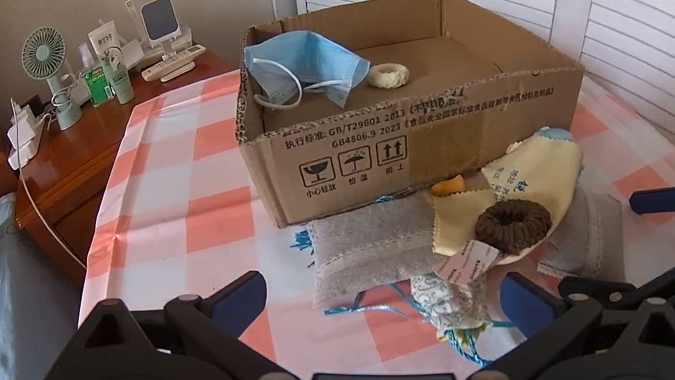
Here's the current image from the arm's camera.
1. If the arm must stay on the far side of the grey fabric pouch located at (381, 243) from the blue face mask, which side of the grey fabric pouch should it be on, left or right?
right
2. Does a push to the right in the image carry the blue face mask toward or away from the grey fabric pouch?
toward
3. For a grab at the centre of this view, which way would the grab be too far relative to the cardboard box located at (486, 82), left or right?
left
